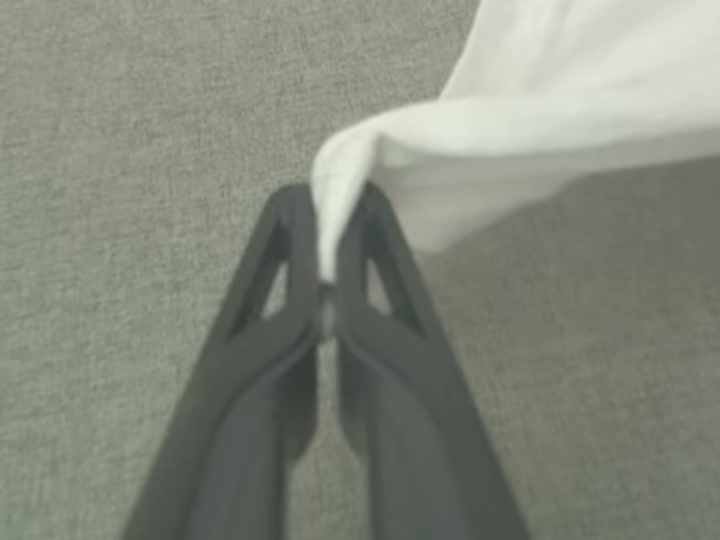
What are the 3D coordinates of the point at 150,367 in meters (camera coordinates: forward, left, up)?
(0.171, 0.043, -0.019)

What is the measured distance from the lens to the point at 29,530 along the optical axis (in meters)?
0.158

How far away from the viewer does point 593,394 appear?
15.6 centimetres

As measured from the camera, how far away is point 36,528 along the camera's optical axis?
15.8 cm

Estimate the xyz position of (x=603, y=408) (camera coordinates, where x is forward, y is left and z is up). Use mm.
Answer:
(154, -44, -25)

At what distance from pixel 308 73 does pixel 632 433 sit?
0.118 metres

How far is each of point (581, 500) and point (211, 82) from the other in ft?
0.449

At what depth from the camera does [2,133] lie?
0.218m

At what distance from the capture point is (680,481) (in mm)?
147

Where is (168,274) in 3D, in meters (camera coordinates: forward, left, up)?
(0.183, 0.042, -0.001)

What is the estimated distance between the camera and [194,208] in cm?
19.3

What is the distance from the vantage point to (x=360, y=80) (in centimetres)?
20.8

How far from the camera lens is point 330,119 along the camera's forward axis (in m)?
0.201

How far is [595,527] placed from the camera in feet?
0.476
